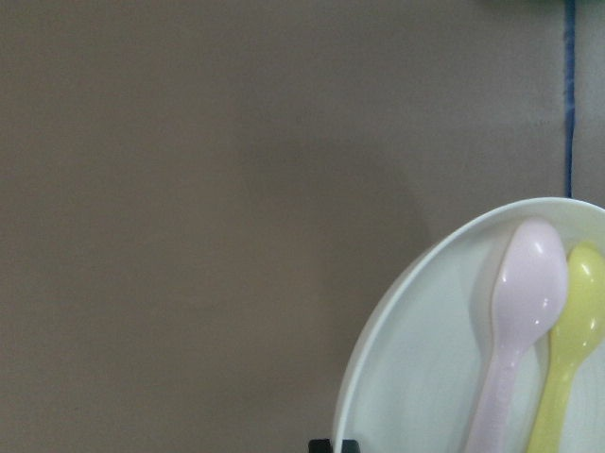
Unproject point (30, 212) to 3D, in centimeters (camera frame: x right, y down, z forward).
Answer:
(-11.1, -0.6, 17.9)

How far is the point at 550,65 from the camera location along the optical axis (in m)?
0.290

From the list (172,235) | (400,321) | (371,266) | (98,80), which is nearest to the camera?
(400,321)

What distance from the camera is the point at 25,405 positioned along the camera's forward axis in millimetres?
188

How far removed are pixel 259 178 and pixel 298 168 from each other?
21mm

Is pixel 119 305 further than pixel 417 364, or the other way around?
pixel 119 305

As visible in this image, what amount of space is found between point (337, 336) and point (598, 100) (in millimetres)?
256

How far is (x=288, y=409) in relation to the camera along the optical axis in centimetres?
24.1

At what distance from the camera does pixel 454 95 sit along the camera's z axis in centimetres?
26.0

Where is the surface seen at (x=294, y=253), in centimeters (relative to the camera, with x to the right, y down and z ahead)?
(-0.4, 1.3, 22.9)

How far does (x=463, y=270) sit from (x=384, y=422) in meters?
0.064

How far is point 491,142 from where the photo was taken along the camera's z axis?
27.7 cm

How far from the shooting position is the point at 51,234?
183 mm

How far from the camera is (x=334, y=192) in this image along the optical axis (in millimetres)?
234

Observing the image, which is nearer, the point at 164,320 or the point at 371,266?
the point at 164,320

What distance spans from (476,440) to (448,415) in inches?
0.59

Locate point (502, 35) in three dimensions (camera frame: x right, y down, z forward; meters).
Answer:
(0.123, -0.119, 0.270)

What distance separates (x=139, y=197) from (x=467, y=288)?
143 millimetres

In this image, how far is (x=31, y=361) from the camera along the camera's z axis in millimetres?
187

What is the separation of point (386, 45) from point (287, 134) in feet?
0.247

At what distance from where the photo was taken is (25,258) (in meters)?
0.181

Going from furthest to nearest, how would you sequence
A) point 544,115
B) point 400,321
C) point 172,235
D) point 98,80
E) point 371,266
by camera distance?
point 544,115 > point 371,266 > point 172,235 > point 98,80 > point 400,321
